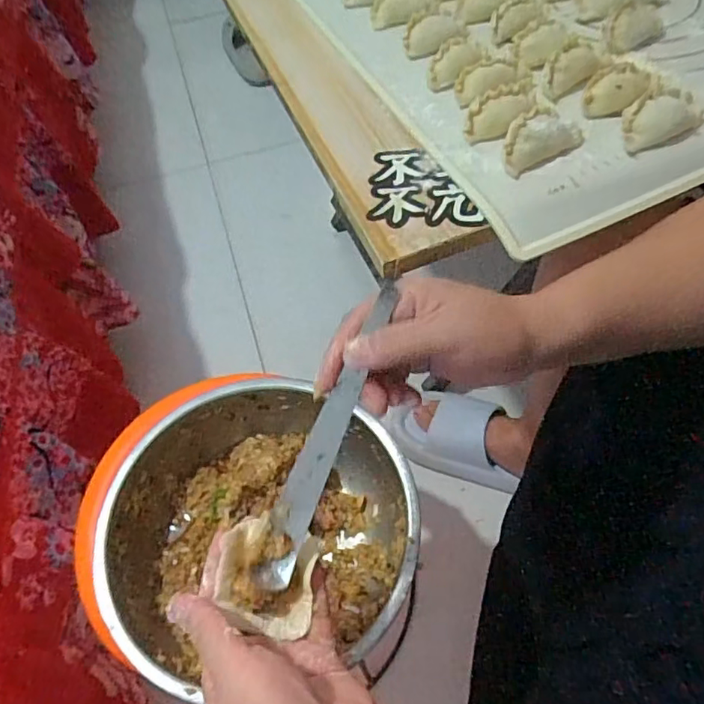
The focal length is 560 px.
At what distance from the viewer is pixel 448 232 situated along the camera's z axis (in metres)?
0.344

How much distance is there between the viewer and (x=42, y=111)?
89.9cm

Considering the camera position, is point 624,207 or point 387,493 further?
point 387,493

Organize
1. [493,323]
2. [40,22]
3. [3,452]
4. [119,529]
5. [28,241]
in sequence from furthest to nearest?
[40,22] > [28,241] > [3,452] > [119,529] > [493,323]

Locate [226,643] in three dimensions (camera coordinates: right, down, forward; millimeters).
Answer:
(-58, 136, 263)

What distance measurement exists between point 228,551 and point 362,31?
41.0 centimetres

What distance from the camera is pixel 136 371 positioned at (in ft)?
3.765

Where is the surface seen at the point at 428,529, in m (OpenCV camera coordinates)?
(0.102, 0.237, 0.756)

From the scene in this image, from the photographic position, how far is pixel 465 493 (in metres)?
0.794

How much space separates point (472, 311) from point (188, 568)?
308mm

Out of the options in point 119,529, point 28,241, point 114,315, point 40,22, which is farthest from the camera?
point 40,22

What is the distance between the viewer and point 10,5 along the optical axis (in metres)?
0.953

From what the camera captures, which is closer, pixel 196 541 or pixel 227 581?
pixel 227 581

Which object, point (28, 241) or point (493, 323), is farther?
point (28, 241)

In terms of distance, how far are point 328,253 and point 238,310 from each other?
225mm

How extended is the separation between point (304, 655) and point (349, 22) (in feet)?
1.550

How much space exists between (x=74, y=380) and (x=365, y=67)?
477 mm

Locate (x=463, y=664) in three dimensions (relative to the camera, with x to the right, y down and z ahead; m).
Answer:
(0.138, 0.384, 0.694)

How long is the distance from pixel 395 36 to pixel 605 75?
169 mm

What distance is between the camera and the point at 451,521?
762mm

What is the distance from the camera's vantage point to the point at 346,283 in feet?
4.076

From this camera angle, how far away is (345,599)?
1.405 ft

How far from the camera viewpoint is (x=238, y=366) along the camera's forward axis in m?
1.229
